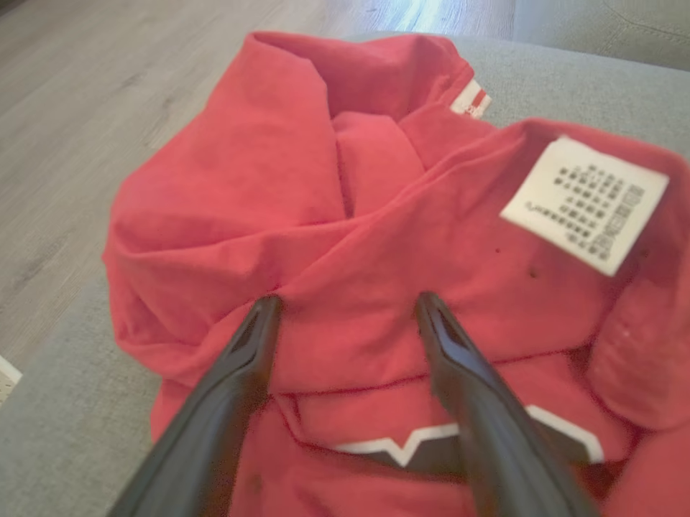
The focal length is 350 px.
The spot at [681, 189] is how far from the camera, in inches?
2.8
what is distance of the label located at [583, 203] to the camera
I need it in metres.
0.074
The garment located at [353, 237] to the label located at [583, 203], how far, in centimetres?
5.2
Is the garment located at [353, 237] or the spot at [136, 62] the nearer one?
garment located at [353, 237]
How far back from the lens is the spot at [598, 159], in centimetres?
7.8
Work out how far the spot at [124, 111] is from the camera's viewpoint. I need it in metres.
0.860
